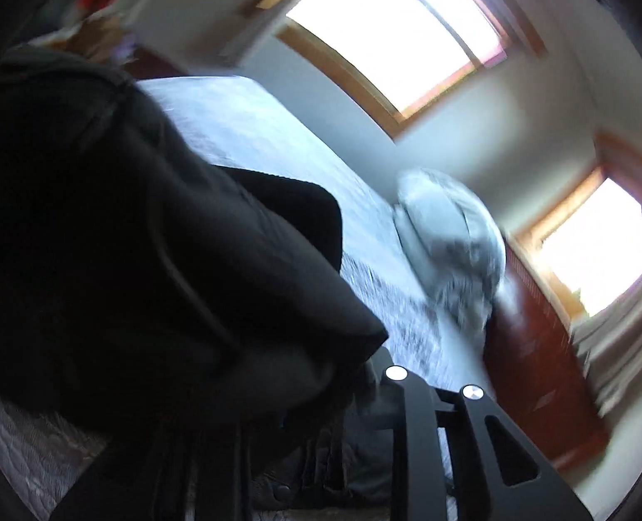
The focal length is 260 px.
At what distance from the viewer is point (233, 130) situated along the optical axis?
0.654 meters

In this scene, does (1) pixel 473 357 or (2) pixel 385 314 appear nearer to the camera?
(2) pixel 385 314

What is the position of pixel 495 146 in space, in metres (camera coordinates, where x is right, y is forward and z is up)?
(1.631, 1.802, 1.073)

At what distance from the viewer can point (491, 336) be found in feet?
4.109

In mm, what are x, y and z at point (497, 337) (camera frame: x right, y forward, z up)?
(1064, 1221, -461)

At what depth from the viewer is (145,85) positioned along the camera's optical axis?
0.424 m

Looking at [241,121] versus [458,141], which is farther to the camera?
[458,141]

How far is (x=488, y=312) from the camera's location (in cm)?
120.9

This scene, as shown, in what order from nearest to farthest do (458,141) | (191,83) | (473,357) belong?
(191,83), (473,357), (458,141)

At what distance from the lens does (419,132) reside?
181.2 centimetres

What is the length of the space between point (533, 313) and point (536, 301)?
3.83 inches

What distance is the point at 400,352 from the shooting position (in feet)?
1.903

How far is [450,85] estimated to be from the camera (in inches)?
59.94

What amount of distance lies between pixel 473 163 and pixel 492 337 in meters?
1.581

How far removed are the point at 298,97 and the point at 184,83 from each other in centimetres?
122.4

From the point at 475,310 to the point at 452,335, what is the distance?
0.288 meters

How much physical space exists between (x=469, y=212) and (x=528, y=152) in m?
1.711

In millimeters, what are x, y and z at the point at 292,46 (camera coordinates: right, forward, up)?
(-211, 1376, 1568)

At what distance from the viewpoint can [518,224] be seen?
1.695 meters

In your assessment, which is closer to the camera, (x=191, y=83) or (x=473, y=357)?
(x=191, y=83)

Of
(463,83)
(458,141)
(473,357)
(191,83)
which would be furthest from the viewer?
(458,141)

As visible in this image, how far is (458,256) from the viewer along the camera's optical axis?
103.6 cm

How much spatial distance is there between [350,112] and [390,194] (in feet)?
2.629
